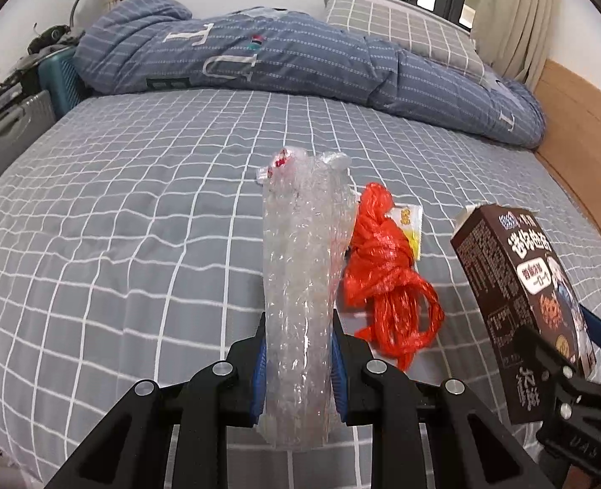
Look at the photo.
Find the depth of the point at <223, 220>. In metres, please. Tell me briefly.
Along the camera's viewing axis, the point at <223, 220> is 0.267 metres out.

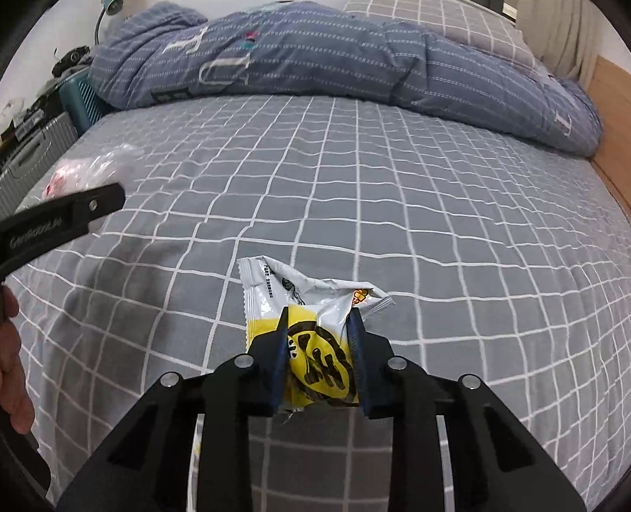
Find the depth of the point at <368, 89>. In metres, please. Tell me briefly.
Along the camera's viewing axis, the point at <368, 89> is 0.453 metres out.

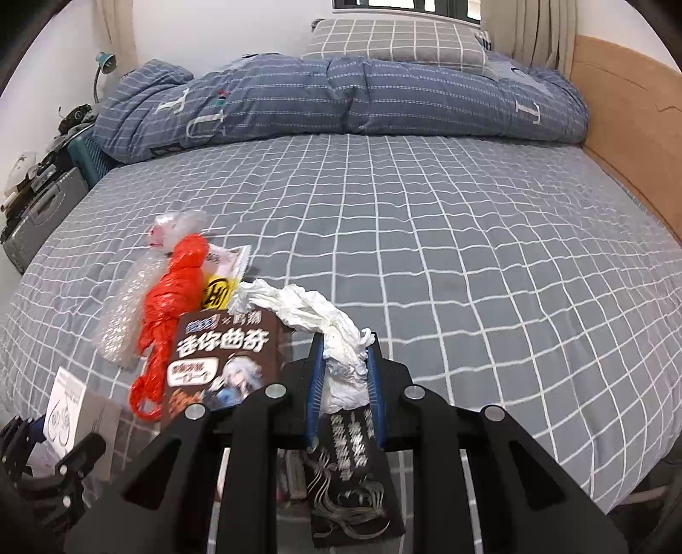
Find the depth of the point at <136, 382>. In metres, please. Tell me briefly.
Along the camera's viewing axis, the point at <136, 382> is 0.177 metres out.

